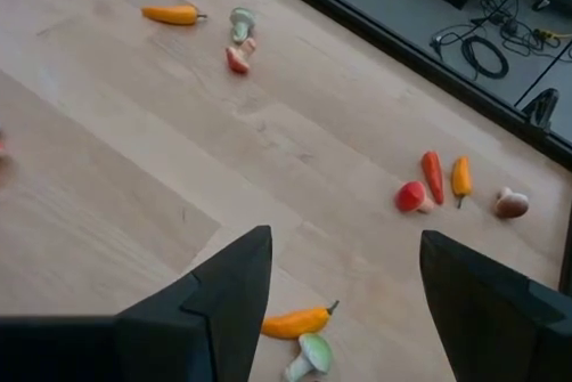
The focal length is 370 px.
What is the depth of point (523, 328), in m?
0.06
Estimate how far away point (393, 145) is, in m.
0.38
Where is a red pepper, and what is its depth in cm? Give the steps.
Position in the image: (431, 161)
Endpoints: (428, 151), (438, 204)
Span in the image = sqrt((438 - 428)^2 + (204 - 151)^2) = 54 px
Real span ≈ 5.4 cm
Distance from the camera = focal length * real span / span in the image = 370 * 5.4 / 54 = 37.0 cm
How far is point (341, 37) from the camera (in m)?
0.45
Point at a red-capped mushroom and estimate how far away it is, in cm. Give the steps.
Position in the image: (410, 200)
Endpoints: (395, 197), (427, 197)
Span in the image = 427 - 395 = 32 px
Real span ≈ 2.8 cm
Distance from the camera = focal length * real span / span in the image = 370 * 2.8 / 32 = 32.4 cm
